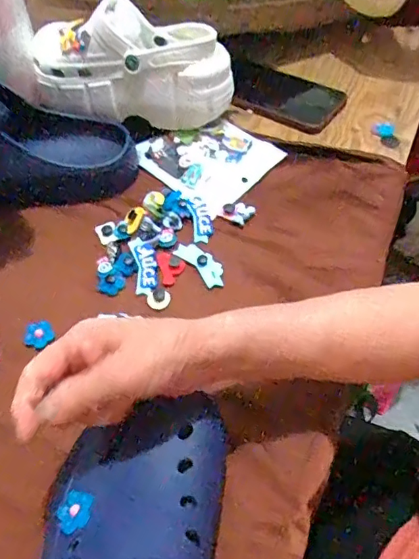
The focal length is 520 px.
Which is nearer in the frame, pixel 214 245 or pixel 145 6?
pixel 214 245

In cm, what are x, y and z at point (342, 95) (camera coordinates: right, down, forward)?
(16.2, -22.4, 64.4)

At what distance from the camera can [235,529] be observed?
0.364 metres

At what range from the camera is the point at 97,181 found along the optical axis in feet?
1.842

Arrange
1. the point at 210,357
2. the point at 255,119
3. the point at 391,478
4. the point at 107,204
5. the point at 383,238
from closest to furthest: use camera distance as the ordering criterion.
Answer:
the point at 210,357 < the point at 391,478 < the point at 383,238 < the point at 107,204 < the point at 255,119

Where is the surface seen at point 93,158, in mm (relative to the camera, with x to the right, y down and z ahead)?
(-124, -130, 563)

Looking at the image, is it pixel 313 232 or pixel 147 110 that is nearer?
pixel 313 232

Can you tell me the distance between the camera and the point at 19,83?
58.1cm

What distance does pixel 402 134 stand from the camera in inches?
23.45

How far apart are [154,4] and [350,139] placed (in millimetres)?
277

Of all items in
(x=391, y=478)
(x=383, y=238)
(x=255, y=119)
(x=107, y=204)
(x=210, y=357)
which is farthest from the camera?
(x=255, y=119)

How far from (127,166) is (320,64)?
0.282 m

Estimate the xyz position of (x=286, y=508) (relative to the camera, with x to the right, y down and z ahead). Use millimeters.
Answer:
(56, 167, 378)

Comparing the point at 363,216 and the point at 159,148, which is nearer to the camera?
the point at 363,216

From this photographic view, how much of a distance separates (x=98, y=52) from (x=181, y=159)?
0.461 ft

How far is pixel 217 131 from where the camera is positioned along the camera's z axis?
1.933ft

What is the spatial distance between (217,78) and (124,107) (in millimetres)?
111

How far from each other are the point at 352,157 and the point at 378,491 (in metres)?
0.335

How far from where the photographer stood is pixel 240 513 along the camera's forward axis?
0.367m

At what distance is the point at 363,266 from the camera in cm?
49.8

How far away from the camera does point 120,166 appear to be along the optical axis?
0.568 meters

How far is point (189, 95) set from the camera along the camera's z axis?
55.5cm

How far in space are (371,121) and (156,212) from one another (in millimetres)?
268
